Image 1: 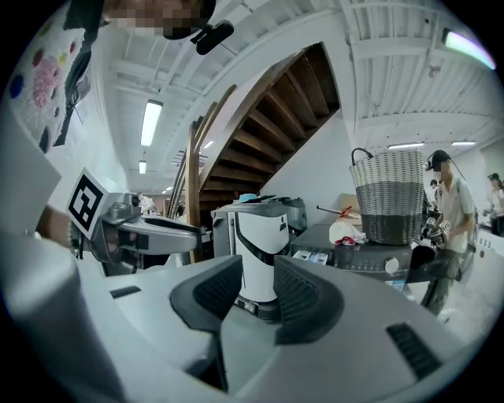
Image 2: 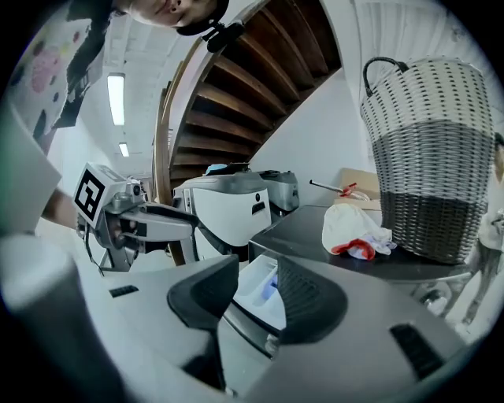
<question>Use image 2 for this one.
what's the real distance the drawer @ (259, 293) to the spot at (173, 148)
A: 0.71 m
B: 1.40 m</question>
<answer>B: 1.40 m</answer>
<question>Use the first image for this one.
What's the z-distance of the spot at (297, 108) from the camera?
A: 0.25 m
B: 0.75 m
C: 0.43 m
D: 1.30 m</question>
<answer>D: 1.30 m</answer>
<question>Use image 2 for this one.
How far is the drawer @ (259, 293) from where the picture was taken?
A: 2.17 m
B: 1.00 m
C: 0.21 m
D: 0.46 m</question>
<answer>C: 0.21 m</answer>
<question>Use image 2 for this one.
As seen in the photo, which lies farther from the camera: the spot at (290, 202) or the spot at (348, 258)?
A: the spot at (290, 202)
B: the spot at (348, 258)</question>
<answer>A: the spot at (290, 202)</answer>
